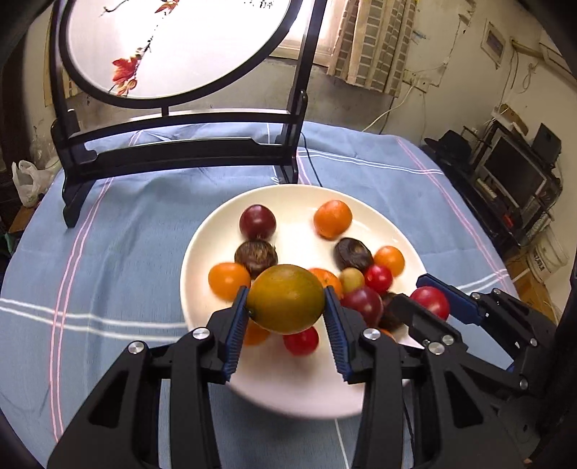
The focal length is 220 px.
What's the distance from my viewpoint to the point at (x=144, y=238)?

22.4 centimetres

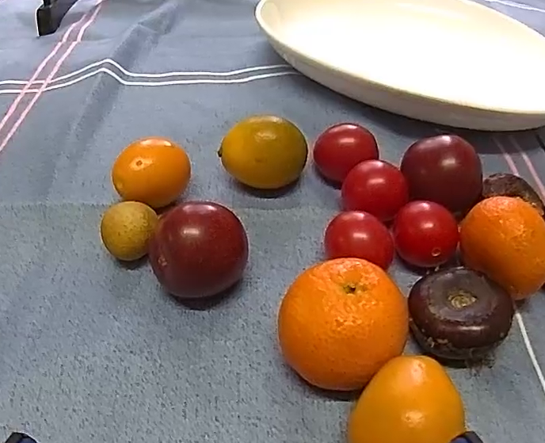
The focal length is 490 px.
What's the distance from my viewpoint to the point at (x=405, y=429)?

12.5 centimetres

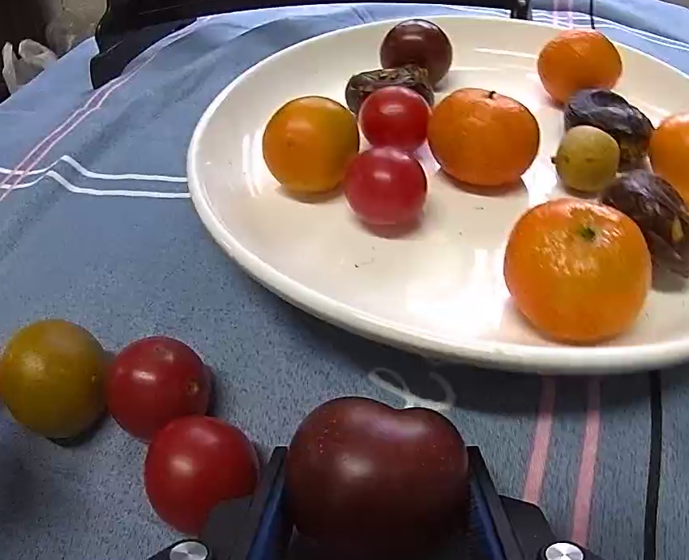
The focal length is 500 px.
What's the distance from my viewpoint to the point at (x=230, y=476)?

10.9 centimetres

